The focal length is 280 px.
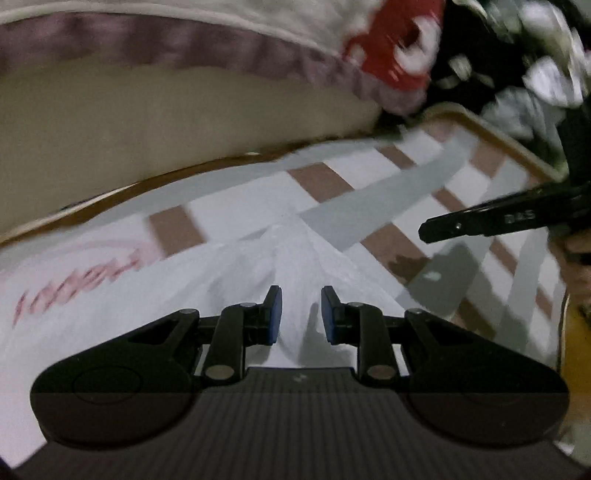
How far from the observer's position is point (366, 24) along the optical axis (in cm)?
27.2

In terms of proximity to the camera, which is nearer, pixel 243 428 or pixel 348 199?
pixel 243 428

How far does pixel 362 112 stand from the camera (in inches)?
16.56

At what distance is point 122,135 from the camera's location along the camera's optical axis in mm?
205

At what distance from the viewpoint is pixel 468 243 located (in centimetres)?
34.2

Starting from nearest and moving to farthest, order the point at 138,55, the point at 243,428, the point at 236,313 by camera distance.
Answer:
the point at 243,428, the point at 236,313, the point at 138,55

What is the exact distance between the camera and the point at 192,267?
0.213 m

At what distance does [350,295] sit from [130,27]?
0.287 metres

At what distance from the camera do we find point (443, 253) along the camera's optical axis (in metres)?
0.310

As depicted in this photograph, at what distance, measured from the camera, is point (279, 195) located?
0.984ft

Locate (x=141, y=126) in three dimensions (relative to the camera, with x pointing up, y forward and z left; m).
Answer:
(0.096, 0.213, 0.147)

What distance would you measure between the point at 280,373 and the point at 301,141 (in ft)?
1.180

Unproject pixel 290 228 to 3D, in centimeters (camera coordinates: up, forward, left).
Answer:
(0.0, 27.2, 0.8)

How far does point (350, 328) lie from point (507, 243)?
0.447 metres

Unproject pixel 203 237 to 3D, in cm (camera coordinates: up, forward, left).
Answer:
(-0.8, 23.7, 8.6)

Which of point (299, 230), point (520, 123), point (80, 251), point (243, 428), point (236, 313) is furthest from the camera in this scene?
point (520, 123)

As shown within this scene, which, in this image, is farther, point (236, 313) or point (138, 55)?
point (138, 55)

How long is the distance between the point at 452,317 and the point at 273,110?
1.014 feet

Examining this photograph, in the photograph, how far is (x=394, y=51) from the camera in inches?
12.84

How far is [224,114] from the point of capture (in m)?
0.268

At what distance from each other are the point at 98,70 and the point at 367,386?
25.6cm

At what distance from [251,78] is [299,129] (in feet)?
0.398

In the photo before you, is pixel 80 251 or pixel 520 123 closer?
pixel 80 251
